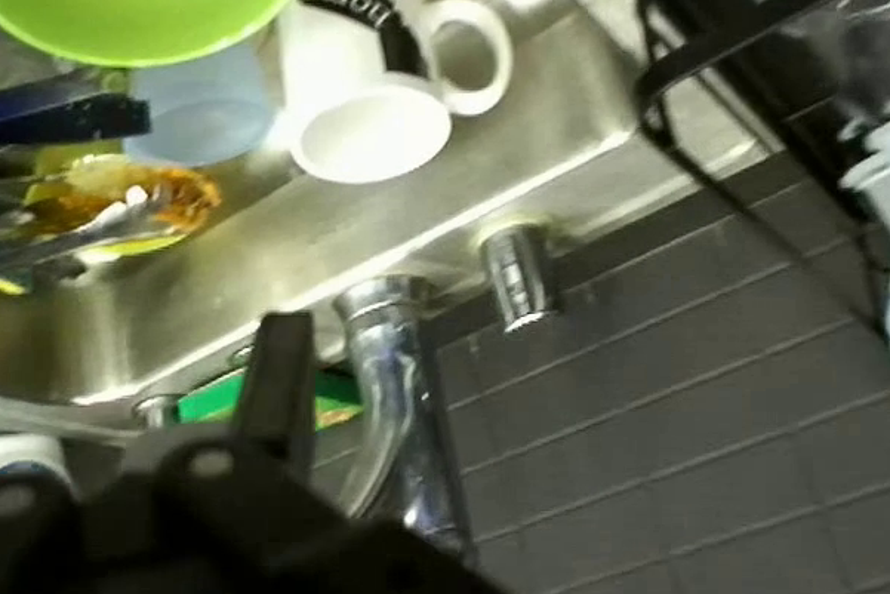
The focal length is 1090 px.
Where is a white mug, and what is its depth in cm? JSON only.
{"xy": [373, 98], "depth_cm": 56.9}
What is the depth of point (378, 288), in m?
0.670
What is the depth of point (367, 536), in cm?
9.5
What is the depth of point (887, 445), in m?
0.583
